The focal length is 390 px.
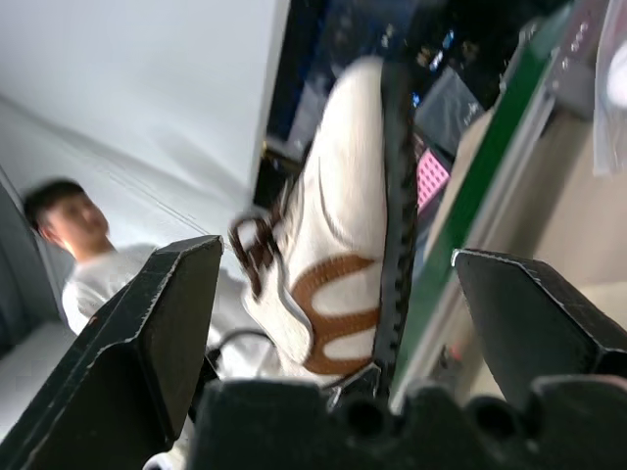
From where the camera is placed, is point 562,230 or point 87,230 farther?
point 87,230

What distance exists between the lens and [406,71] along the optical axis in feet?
0.49

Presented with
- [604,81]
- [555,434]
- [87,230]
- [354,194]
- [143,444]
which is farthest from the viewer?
[87,230]

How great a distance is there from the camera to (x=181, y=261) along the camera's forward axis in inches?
3.04

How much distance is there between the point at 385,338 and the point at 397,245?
0.147 ft

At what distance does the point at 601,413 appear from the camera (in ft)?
0.16

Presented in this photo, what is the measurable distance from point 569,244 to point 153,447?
37.5cm

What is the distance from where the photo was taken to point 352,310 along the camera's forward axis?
0.559 ft

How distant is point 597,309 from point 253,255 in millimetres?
149

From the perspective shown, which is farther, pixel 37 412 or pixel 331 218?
pixel 331 218

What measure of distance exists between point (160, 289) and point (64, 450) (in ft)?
0.09

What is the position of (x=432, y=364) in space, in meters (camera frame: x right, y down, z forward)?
(0.119, 0.128, 0.372)

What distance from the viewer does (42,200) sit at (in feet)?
3.43

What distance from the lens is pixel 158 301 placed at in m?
0.07

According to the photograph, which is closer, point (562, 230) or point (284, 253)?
point (284, 253)

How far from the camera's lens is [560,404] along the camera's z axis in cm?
5.0

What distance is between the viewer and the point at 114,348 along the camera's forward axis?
0.06 metres

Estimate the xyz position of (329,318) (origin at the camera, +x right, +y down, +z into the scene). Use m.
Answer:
(0.009, 0.039, 0.172)

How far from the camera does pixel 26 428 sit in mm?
51

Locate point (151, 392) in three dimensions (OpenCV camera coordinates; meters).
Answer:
(-0.027, 0.027, 0.065)

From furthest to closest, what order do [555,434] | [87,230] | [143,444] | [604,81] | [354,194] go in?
1. [87,230]
2. [604,81]
3. [354,194]
4. [143,444]
5. [555,434]

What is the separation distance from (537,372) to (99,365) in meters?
0.08
